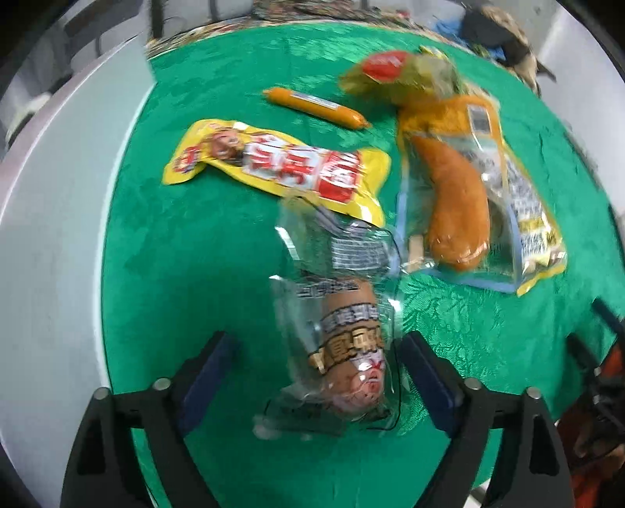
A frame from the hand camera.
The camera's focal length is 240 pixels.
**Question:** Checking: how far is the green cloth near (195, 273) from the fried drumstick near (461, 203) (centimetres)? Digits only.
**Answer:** 15.3

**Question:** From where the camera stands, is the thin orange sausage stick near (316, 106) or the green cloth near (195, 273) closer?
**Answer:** green cloth

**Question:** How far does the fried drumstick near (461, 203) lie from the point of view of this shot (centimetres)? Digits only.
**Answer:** 11.3

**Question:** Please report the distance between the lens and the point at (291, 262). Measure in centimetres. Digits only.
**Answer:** 12.7

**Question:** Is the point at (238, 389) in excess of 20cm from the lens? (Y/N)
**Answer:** N

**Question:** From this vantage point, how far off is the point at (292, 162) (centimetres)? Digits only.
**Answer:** 12.9

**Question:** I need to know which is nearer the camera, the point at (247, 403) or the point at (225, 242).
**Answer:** point at (247, 403)

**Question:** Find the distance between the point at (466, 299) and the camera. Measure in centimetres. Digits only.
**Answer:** 12.2

